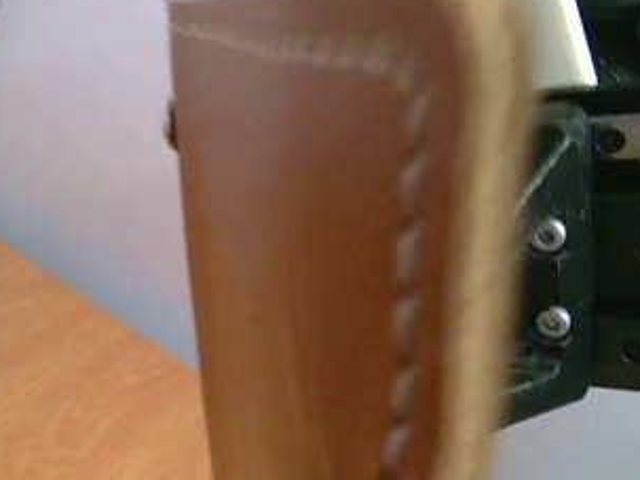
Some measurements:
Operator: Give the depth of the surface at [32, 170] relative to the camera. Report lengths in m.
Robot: 0.858 metres
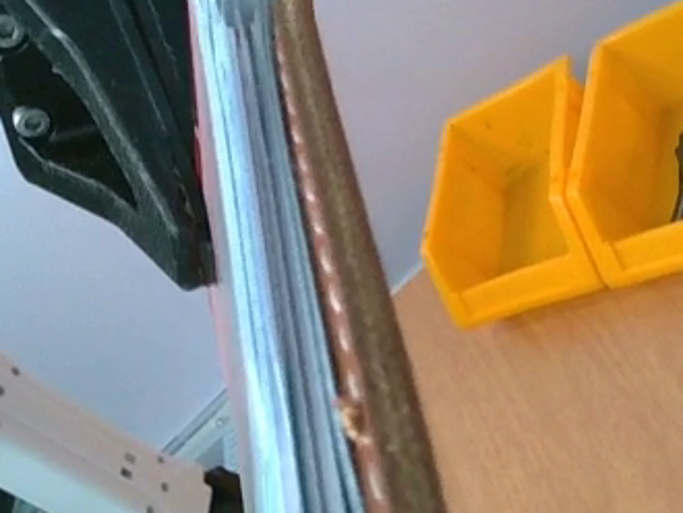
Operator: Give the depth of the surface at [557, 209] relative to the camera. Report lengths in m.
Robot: 0.537 metres
